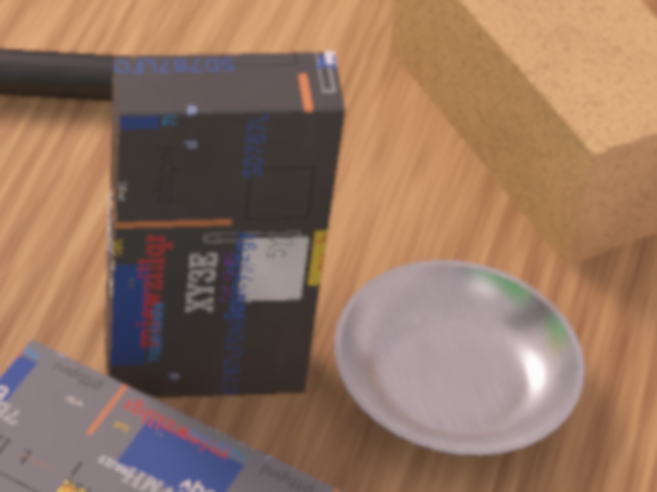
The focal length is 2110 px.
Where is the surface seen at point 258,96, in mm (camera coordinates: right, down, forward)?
(-28, -61, 852)

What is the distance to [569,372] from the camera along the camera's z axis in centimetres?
98.9

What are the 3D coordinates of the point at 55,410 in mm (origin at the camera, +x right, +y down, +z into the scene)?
(-118, 72, 913)

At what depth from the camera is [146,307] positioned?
926 mm

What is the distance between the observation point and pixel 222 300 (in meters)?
0.930

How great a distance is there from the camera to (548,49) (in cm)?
104.7

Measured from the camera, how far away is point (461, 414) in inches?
38.71

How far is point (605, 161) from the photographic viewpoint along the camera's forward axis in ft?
3.308

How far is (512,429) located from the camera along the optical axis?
0.976 m

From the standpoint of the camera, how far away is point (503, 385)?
998mm

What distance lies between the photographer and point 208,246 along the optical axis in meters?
0.902
